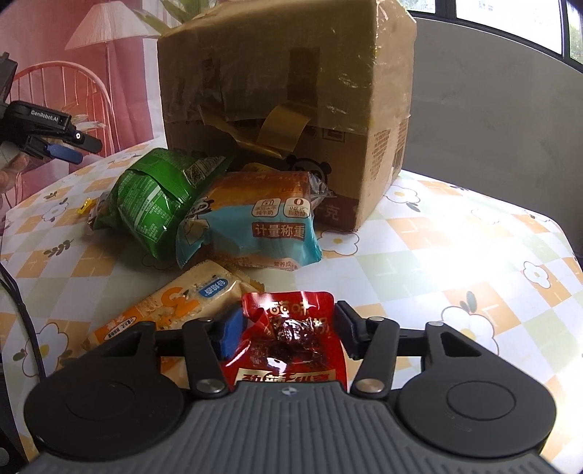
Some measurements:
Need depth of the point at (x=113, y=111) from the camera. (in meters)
Depth: 0.538 m.
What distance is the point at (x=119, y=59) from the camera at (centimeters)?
Approximately 48.0 cm.
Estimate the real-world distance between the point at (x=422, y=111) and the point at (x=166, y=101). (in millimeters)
Roughly 1280 mm.
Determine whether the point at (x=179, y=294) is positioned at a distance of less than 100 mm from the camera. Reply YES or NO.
NO
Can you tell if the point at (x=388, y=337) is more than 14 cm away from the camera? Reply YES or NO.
NO
